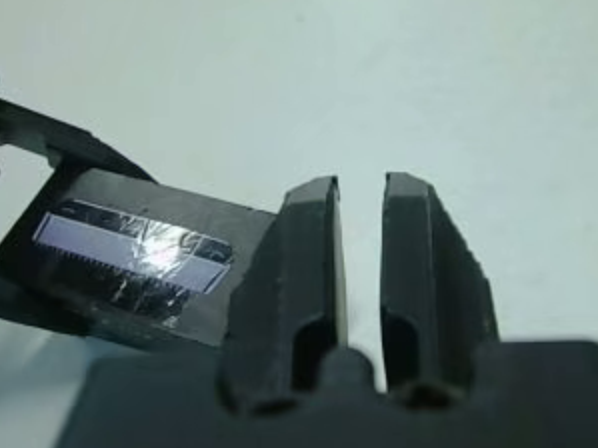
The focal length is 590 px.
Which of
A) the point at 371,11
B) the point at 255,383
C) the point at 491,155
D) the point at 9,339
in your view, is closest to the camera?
the point at 255,383

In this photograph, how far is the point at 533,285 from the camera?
0.199m

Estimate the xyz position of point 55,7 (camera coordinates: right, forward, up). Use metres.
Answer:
(-0.228, 0.584, 0.205)

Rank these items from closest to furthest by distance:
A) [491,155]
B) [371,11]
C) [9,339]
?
[491,155]
[9,339]
[371,11]

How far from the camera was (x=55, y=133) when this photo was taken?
10.13 inches

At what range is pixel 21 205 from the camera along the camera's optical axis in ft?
1.222

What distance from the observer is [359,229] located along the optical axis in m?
0.250

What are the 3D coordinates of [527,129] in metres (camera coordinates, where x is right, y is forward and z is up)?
(0.098, 0.246, 0.041)

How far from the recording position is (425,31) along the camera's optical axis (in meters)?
0.323

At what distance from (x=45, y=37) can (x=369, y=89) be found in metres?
0.355

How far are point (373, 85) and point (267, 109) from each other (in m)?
0.063

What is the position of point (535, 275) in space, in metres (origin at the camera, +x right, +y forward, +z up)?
(0.083, 0.201, -0.018)

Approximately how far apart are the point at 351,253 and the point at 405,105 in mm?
90

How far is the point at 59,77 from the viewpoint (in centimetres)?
47.4

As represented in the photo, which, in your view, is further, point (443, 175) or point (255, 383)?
point (443, 175)

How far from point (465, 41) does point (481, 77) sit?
35mm

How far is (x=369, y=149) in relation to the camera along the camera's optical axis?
280 mm

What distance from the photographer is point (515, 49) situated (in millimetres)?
282

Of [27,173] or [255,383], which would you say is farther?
[27,173]

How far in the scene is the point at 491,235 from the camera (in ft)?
0.719

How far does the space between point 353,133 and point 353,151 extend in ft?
0.042

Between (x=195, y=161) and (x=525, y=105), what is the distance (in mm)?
175

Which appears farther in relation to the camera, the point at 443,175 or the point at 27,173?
the point at 27,173
